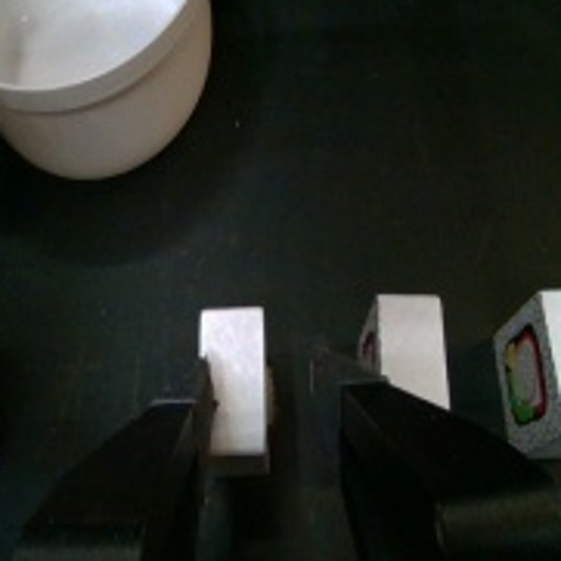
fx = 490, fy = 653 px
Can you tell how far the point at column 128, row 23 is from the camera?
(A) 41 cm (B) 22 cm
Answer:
(B) 22 cm
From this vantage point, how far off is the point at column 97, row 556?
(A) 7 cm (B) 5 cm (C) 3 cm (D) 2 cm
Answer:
(A) 7 cm
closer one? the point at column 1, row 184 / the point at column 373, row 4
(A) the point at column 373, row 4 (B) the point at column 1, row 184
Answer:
(B) the point at column 1, row 184
